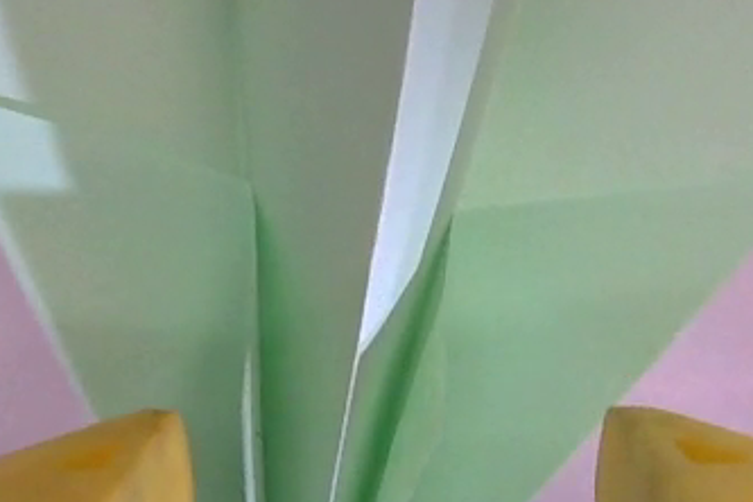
tool-frame up/down offset to the narrow pointed paper plane seen at [333, 35]	2.5 cm up
the narrow pointed paper plane seen at [333, 35] L-R distance from jaws	0.9 cm left
end effector to the narrow pointed paper plane seen at [333, 35] axial	5.8 cm
